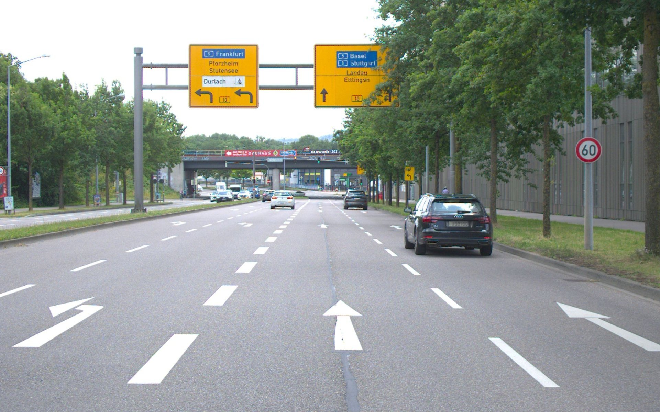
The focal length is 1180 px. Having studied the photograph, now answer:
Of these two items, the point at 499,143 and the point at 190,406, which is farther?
the point at 499,143

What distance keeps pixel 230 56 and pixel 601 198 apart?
61.5 feet

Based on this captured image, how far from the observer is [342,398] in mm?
8359

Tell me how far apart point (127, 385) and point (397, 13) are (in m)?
42.4

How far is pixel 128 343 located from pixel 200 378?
199 centimetres

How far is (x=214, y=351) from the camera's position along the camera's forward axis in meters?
10.8

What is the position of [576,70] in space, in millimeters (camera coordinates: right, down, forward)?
(6382, -3367, 30262)

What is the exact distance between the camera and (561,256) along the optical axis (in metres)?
24.9

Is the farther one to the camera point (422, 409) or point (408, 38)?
point (408, 38)

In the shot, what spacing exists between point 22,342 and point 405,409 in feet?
15.2

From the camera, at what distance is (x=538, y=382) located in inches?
362

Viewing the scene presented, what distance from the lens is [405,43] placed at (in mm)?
48042

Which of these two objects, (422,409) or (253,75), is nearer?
(422,409)

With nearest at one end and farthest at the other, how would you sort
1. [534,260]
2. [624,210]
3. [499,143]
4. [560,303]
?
[560,303], [534,260], [499,143], [624,210]

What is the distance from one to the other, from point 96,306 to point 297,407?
697 cm

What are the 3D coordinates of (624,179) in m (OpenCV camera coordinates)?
(13.01, -0.98, 51.59)

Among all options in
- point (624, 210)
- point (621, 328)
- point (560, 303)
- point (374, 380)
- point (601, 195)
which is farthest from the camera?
point (601, 195)

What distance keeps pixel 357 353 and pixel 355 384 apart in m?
1.90

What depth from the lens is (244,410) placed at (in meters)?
7.87

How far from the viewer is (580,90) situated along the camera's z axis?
106 ft

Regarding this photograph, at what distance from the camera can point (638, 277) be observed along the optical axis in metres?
19.1

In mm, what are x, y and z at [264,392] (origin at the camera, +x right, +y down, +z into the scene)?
(-462, 1380, 8560)

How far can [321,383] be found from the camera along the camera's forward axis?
357 inches
